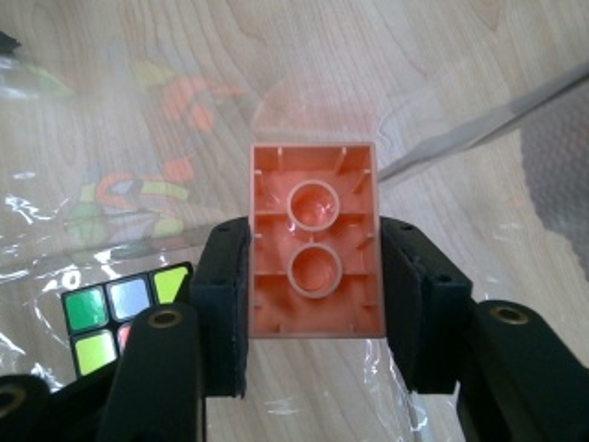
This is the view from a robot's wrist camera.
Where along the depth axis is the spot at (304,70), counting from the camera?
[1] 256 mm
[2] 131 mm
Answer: 1
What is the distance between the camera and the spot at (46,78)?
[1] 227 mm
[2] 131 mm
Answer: 1
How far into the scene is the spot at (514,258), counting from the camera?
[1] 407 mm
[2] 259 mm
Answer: 2
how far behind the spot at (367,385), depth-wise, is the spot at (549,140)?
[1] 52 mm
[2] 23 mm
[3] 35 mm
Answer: 1
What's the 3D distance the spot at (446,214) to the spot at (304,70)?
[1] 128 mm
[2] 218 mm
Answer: 1
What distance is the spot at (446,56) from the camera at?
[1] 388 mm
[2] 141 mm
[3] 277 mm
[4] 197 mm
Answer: 3
